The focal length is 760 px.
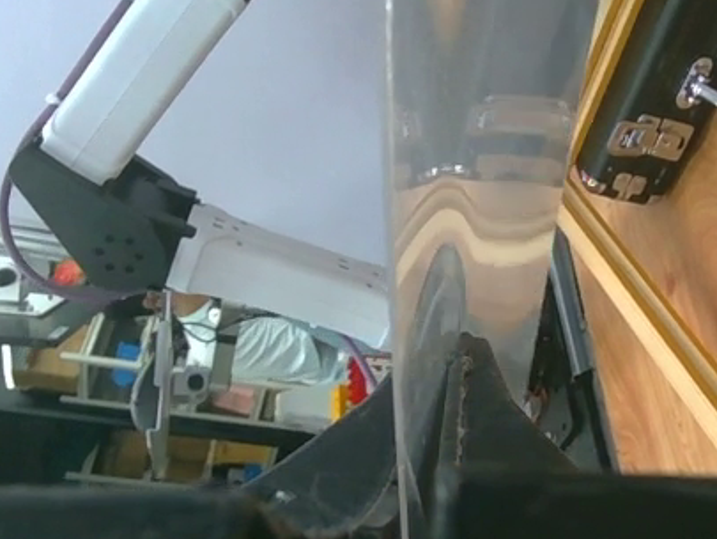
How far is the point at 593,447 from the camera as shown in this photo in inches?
22.68

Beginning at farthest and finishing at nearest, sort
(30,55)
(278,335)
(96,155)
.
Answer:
(278,335) → (30,55) → (96,155)

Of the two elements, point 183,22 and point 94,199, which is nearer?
point 183,22

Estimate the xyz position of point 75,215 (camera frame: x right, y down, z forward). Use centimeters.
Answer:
(-20.3, -4.0, 59.0)

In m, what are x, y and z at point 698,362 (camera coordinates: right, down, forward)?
(0.215, 0.059, 0.456)

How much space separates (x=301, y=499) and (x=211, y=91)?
851 mm

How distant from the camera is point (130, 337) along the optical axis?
4.432 metres

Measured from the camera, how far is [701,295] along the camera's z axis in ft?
1.544

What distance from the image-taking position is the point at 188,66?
0.536 m

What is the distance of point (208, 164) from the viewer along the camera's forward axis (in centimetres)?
94.5

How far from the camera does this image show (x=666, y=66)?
0.470 metres

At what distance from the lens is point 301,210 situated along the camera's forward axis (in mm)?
985

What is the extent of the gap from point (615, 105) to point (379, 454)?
0.465 metres

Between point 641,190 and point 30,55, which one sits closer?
point 641,190

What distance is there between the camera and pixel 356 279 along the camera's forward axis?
0.639 meters

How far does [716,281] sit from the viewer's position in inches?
18.04

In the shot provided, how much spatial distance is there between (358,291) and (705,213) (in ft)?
0.922

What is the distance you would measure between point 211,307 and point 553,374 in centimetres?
56.0

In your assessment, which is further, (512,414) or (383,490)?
(512,414)

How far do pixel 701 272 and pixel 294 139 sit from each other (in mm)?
554

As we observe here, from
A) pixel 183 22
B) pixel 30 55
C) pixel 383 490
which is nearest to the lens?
pixel 383 490

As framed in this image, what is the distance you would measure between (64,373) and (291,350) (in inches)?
148.12

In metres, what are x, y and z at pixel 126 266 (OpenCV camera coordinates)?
(-0.174, -0.002, 0.615)
